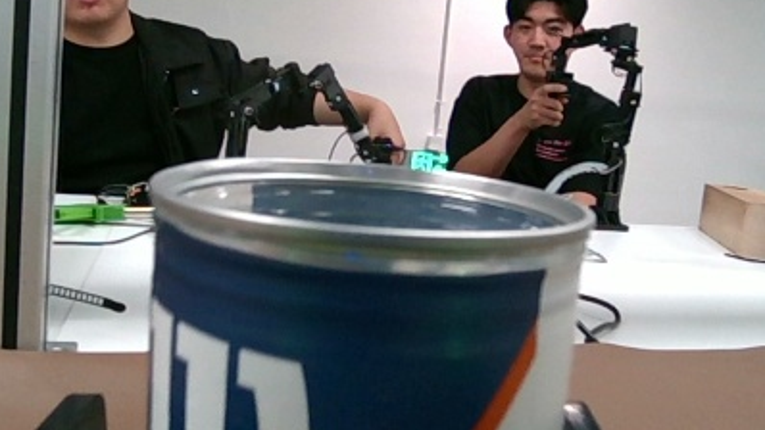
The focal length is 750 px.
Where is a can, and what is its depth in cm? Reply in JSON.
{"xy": [362, 323], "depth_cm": 10.2}
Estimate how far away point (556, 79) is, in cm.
161.2
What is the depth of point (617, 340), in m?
0.73
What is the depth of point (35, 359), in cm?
49.8
